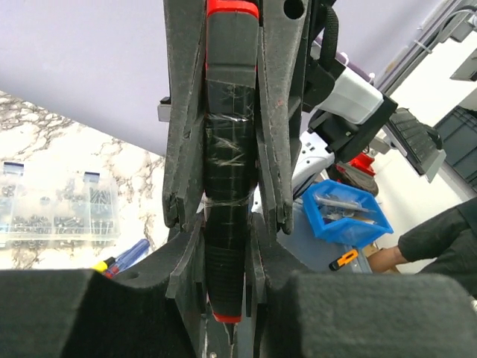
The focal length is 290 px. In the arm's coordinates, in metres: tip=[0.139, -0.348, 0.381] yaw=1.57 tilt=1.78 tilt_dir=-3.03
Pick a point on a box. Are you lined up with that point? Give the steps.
Box: at (52, 208)
Spot straight below the gripper: below the picture
Offset right in the picture ≈ -0.162 m
Offset up in the picture ≈ 0.237 m
Picture right, in the arm's axes = (cos(yaw), sin(yaw)) = (cos(1.57), sin(1.57)) = (0.001, 1.000)
Picture up, in the arm's axes = (-sin(yaw), cos(yaw)) = (-1.000, 0.001)
Move = offset right × picture right + offset up × picture up = -0.162 × (0.001, 1.000) + 0.237 × (-1.000, 0.001) = (-0.237, -0.162) m
New position = tip + move = (0.139, -0.348) + (-0.237, -0.162) = (-0.098, -0.510) m
Distance to move = √((-0.237)² + (-0.162)²) = 0.287 m
Lined up (within 0.02 m)? 0.287 ≥ 0.02, so no
